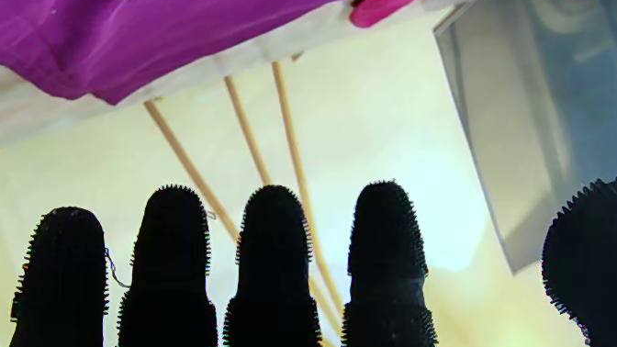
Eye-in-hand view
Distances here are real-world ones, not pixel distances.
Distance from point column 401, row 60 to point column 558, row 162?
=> It's about 30.4 centimeters.
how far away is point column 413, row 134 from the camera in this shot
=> 69.1 centimeters or so.
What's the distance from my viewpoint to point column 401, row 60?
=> 68.9 centimeters from the camera.
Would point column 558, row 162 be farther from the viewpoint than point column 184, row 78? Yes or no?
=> Yes
